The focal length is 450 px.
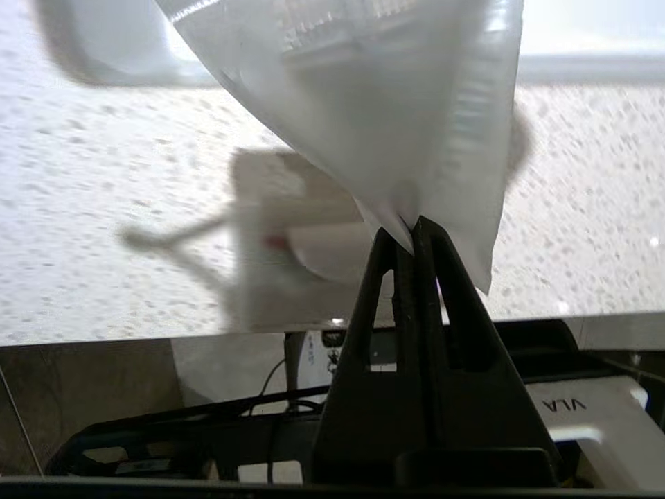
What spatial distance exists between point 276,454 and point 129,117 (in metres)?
0.295

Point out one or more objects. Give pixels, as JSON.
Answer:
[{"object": "held packet", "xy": [379, 118]}]

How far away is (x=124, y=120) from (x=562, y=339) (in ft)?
1.438

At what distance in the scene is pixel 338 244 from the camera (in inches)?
9.08

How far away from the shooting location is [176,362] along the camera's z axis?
1.336 m

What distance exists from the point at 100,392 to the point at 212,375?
0.465 metres

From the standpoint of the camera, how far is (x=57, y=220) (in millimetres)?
228

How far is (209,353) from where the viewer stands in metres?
1.326

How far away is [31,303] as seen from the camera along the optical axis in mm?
246

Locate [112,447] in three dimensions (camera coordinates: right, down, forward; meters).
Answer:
(-0.179, 0.161, 0.381)

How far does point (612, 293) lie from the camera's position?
24.6cm

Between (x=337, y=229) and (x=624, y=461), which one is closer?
(x=337, y=229)

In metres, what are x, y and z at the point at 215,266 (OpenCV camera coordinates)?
(-0.059, 0.009, 0.238)

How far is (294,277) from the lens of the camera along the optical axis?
0.788ft

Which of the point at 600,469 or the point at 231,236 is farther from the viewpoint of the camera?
the point at 600,469

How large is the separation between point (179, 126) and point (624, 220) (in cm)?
23.0

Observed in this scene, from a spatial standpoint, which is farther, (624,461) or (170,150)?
(624,461)

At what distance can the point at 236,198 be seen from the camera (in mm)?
223
